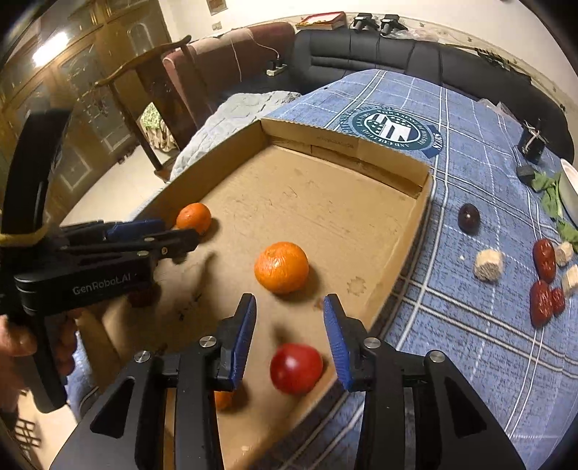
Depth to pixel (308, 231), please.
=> Depth: 17.9 cm.
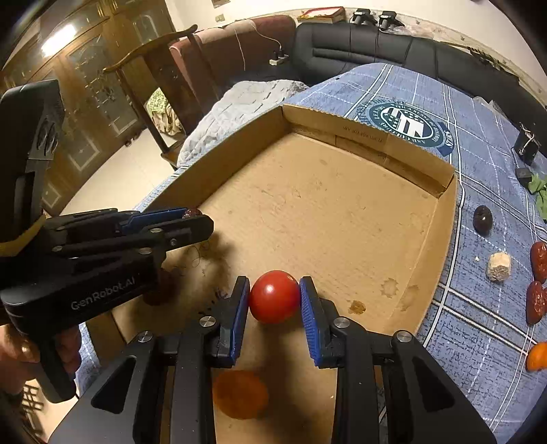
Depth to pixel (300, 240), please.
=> Depth: 15.5 cm.
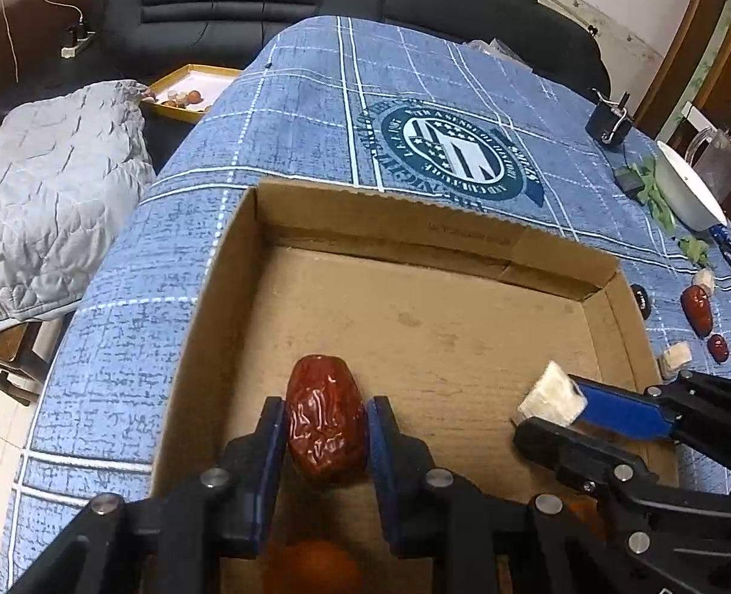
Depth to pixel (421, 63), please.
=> Depth: 36.0 cm.
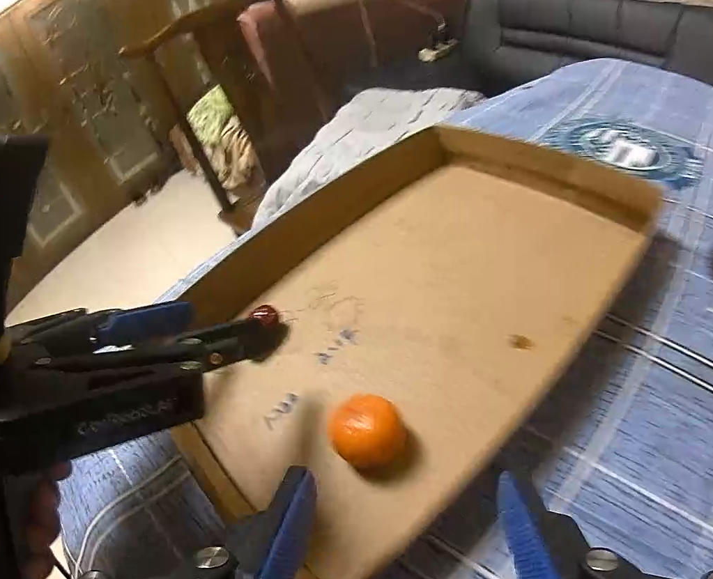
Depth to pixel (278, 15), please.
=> Depth: 92.2 cm.
